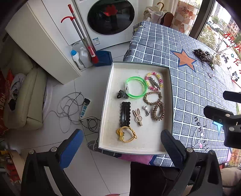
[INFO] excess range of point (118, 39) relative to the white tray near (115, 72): 66.0 centimeters
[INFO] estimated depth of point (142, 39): 39.4 centimeters
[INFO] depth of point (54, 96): 99.2 centimeters
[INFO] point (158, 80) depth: 31.4 centimeters
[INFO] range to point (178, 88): 30.6 centimeters
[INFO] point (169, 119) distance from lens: 26.3 centimeters
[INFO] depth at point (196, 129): 25.7 centimeters
